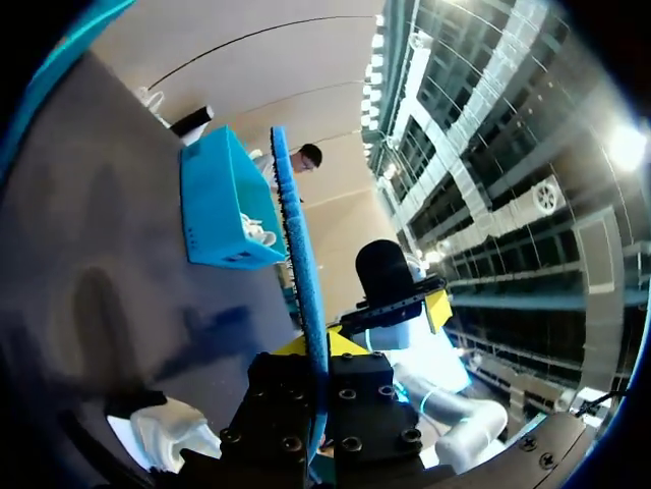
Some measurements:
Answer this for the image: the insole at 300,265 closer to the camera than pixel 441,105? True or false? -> True.
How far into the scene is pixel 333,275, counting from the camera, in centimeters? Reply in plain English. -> Pixel 333,275 is at a depth of 249.3 cm.
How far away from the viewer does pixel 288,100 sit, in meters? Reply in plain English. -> Along the camera's viewing axis, pixel 288,100 is 1.570 m out.
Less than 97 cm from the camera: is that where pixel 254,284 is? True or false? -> True.
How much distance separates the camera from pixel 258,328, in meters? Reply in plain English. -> The camera sees pixel 258,328 at a depth of 0.611 m.
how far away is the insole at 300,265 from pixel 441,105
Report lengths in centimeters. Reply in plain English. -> The insole at 300,265 lies at a distance from pixel 441,105 of about 628.0 cm.
